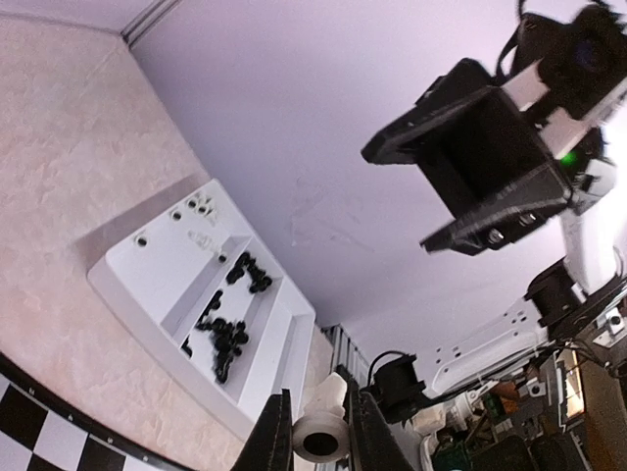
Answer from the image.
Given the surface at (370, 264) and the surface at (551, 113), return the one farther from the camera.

the surface at (370, 264)

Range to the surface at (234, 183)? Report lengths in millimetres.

roughly 635mm

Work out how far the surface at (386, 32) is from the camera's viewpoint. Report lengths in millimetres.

roughly 510mm

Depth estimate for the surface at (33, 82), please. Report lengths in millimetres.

roughly 271mm

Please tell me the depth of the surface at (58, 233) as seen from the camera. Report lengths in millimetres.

roughly 246mm

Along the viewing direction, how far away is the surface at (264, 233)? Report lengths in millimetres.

roughly 663mm

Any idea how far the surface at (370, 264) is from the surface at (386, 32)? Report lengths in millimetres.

roughly 427mm

